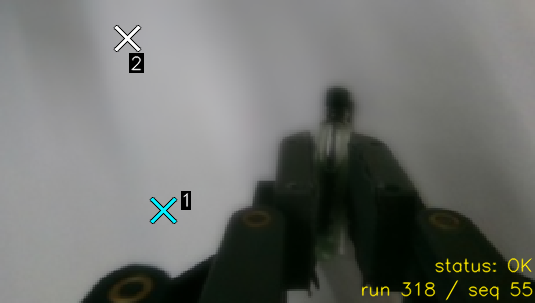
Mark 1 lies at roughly 4.6 inches from the camera.
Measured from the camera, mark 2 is 5.1 inches away.
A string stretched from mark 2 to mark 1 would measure 2.5 inches.
